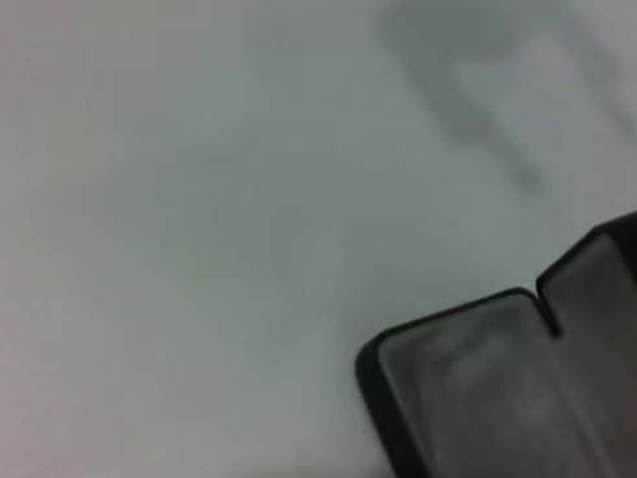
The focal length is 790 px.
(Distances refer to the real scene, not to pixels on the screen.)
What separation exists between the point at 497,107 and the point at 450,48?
0.031 meters

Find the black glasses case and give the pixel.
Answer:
[499,427]

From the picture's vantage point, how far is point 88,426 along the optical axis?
0.209 m

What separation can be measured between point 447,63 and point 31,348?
194 mm

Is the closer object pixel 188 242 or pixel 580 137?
pixel 188 242

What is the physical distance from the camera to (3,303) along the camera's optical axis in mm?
213

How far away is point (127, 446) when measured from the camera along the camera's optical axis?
0.690 ft

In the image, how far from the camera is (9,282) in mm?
216

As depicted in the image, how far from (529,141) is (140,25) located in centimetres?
15.6

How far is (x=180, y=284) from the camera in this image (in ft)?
0.771

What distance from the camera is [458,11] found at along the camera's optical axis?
33.4 centimetres

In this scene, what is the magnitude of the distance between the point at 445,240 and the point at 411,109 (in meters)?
0.055

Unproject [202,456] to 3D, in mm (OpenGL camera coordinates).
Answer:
(-32, -60, -217)

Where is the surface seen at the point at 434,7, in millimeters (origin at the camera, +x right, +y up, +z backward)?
(48, 95, -329)

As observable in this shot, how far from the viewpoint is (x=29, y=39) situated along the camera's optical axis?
24.6cm

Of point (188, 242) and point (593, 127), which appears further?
point (593, 127)

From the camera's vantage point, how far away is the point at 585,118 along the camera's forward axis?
339 mm

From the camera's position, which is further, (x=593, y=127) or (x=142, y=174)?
(x=593, y=127)
